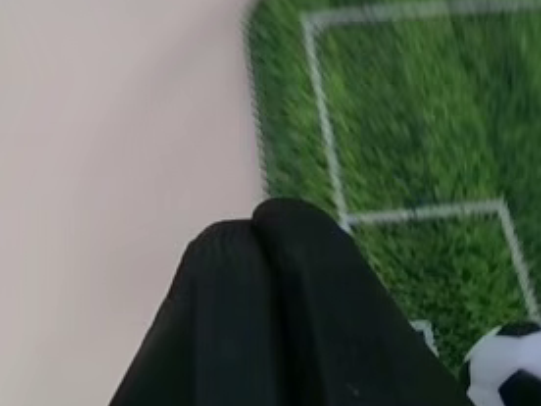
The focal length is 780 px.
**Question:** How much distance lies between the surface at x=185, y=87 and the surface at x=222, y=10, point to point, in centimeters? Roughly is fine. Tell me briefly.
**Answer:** The distance from the surface at x=185, y=87 to the surface at x=222, y=10 is 2 cm.

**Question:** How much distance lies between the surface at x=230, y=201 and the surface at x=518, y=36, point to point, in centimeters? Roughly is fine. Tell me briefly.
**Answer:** The distance from the surface at x=230, y=201 to the surface at x=518, y=36 is 7 cm.

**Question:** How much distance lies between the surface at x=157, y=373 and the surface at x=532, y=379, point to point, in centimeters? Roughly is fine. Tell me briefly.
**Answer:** The distance from the surface at x=157, y=373 to the surface at x=532, y=379 is 7 cm.

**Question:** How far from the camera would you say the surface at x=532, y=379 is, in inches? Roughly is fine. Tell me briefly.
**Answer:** Along the camera's viewing axis, the surface at x=532, y=379 is 5 in out.

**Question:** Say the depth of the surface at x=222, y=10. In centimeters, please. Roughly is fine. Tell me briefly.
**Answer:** In this image, the depth of the surface at x=222, y=10 is roughly 17 cm.

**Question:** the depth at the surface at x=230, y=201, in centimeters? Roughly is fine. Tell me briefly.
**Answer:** The surface at x=230, y=201 lies at roughly 15 cm from the camera.

